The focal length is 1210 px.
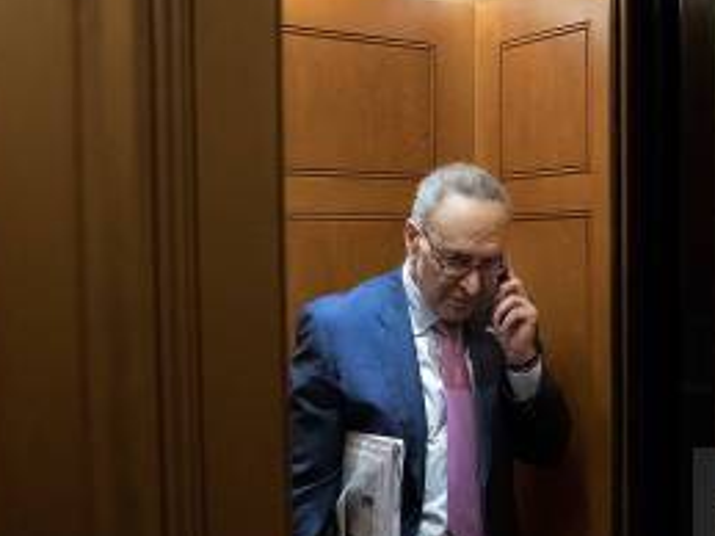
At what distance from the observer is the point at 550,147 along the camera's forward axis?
2.20 m

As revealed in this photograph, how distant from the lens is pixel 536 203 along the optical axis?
2.22 m

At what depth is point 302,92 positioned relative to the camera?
2.27m

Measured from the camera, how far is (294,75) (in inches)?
89.0

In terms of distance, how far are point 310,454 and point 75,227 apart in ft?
3.80

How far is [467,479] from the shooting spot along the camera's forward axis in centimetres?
205

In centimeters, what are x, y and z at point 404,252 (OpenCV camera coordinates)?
(9, -3, 241)

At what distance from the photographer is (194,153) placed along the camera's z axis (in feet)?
2.99

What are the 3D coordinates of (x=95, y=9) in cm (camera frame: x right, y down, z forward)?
(-18, -18, 88)

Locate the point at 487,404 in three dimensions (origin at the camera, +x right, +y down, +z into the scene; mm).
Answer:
(223, 236, 2065)

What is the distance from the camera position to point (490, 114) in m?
2.36

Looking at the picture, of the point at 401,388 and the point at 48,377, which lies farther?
the point at 401,388

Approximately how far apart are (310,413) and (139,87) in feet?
3.82

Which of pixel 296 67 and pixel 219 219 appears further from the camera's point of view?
pixel 296 67

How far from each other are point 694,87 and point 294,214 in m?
0.97

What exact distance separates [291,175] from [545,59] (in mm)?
511

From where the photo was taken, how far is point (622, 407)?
5.06 feet

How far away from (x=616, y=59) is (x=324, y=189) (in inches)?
34.0

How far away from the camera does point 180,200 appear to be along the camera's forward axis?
906 millimetres

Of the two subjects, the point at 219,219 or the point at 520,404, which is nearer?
the point at 219,219

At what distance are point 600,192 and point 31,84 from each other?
1.36m
